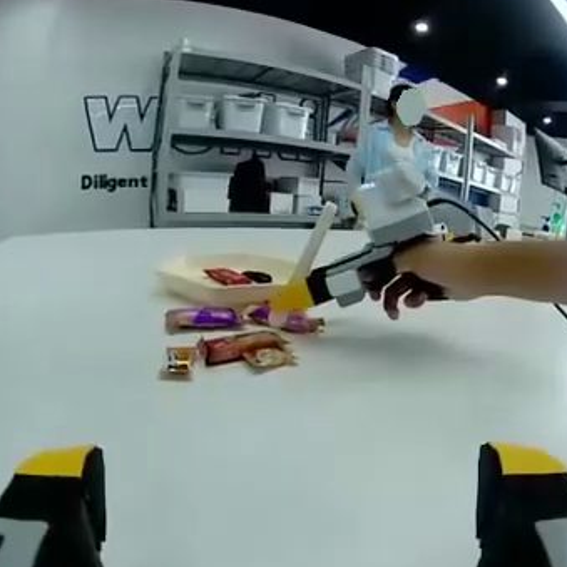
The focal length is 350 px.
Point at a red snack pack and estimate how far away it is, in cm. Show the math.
Position in the image: (219, 352)
Edge pixels: (199, 353), (286, 341)
Size in the image = √((286 - 199)² + (353 - 341)²) = 88 px
Actual size ≈ 8.3 cm
Distance from the camera = focal length · actual size / size in the image = 350 · 8.3 / 88 = 33.0 cm
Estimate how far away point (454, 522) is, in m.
0.147
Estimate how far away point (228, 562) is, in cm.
12.5
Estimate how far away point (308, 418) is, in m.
0.241
